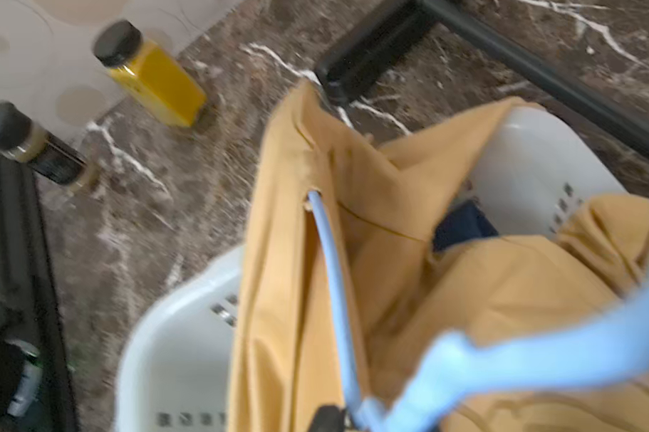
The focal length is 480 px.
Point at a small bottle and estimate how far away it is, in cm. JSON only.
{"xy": [139, 63], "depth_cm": 43.2}
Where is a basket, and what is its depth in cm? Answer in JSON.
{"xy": [538, 173], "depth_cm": 25.2}
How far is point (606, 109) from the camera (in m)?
0.31
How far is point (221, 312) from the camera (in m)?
0.27
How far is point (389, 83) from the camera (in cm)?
43.2
